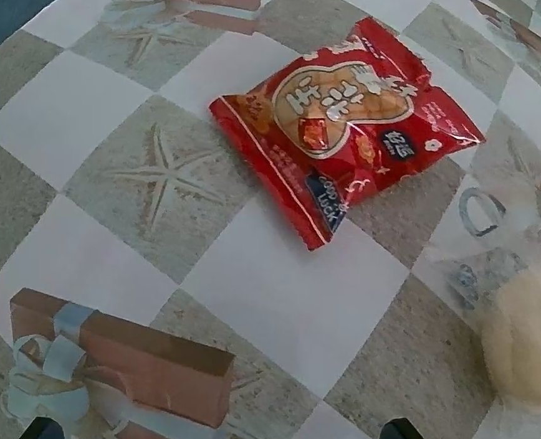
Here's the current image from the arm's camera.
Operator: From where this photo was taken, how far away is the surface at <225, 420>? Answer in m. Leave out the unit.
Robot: 0.118
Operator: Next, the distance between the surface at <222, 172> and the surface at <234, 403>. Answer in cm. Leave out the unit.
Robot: 8.8
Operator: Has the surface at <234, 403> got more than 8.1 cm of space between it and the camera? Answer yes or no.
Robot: yes
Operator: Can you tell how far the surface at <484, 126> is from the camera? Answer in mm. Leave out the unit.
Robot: 179
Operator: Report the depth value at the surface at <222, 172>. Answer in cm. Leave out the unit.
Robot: 15.1
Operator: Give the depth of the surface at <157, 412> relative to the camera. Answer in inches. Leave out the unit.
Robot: 4.6
